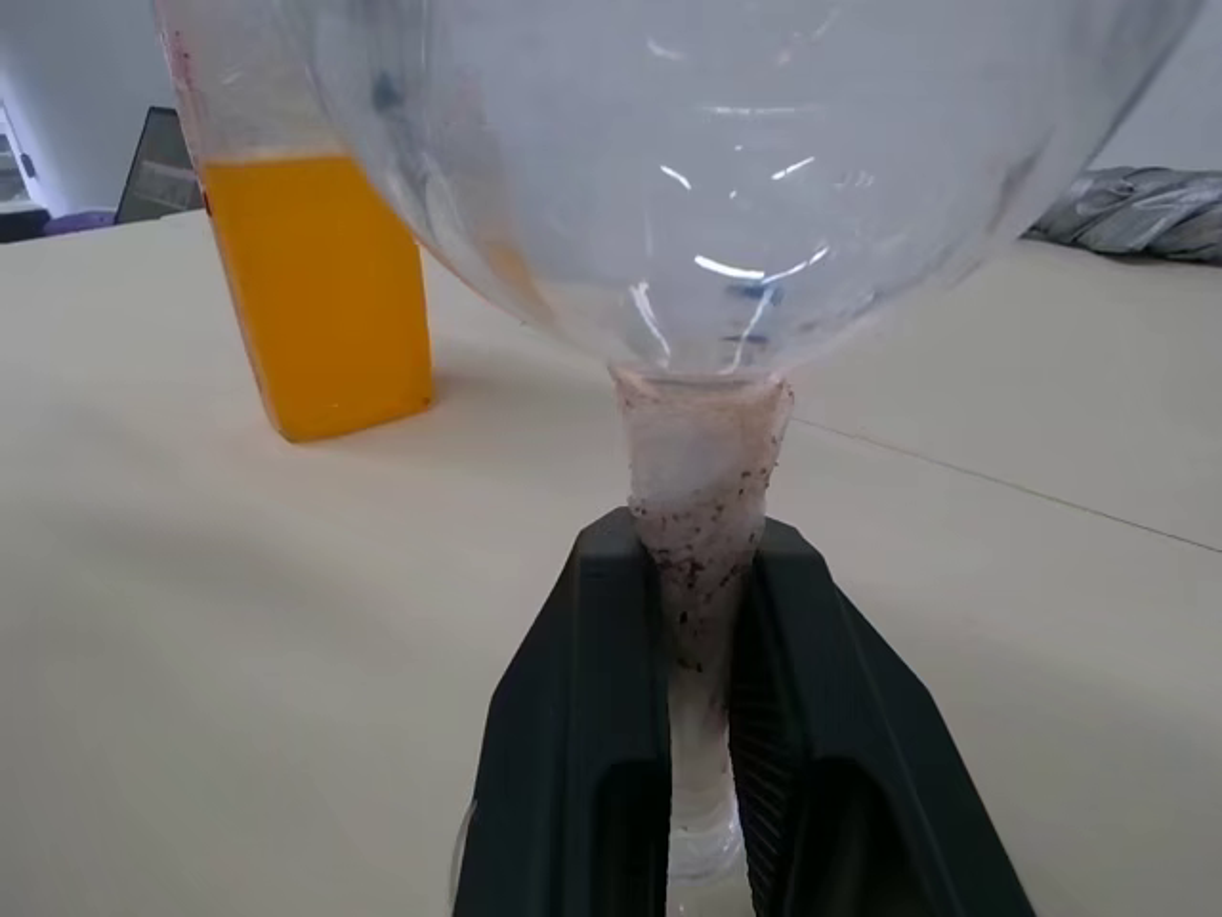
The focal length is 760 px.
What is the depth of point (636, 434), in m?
0.07
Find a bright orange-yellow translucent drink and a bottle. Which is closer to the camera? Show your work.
Bright orange-yellow translucent drink: at (363, 367), depth ≈ 24.4 cm
Bottle: at (281, 190), depth ≈ 21.0 cm
Compare the depths: 21.0 < 24.4
Answer: bottle
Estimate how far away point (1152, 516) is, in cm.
19.6
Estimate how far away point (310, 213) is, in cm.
21.5
